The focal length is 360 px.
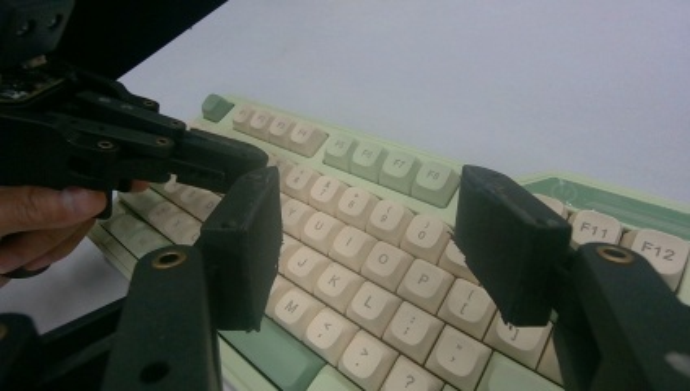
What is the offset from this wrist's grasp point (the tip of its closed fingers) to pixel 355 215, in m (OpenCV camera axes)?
(-0.004, 0.003, 0.055)

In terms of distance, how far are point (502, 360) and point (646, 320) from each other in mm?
76

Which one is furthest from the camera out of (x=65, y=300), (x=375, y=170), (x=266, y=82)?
(x=266, y=82)

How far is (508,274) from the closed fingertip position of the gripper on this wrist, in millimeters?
46

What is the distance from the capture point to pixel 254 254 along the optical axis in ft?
0.255

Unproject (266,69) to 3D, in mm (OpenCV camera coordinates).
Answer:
(-77, -124, 348)

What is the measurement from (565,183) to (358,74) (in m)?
0.197

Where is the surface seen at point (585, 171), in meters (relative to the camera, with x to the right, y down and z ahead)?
(0.130, -0.013, 0.189)

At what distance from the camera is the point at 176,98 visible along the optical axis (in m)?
0.360

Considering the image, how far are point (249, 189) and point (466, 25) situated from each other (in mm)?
292

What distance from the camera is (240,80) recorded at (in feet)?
1.141

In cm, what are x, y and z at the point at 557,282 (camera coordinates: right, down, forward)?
(4.3, 1.7, 7.0)

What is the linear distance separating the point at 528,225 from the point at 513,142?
16.2cm

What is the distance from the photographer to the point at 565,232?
69 mm

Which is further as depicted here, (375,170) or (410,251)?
(375,170)

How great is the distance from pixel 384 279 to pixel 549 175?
0.285 ft

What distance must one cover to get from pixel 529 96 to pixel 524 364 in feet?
0.587

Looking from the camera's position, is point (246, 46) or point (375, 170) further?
point (246, 46)

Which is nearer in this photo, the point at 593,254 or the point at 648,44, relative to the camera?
the point at 593,254

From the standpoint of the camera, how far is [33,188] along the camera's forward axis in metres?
0.144

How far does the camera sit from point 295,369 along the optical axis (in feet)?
0.447

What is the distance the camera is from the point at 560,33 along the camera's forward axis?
10.44 inches

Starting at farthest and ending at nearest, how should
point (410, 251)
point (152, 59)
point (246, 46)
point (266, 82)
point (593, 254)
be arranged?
1. point (152, 59)
2. point (246, 46)
3. point (266, 82)
4. point (410, 251)
5. point (593, 254)

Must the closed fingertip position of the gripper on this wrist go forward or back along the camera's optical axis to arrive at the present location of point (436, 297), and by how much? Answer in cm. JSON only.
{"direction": "forward", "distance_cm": 2.5}

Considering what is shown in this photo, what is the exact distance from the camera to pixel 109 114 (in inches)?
6.59

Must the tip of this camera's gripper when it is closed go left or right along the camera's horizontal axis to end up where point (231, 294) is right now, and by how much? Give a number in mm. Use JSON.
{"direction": "left", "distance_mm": 33}

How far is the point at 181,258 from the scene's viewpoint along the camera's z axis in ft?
0.231
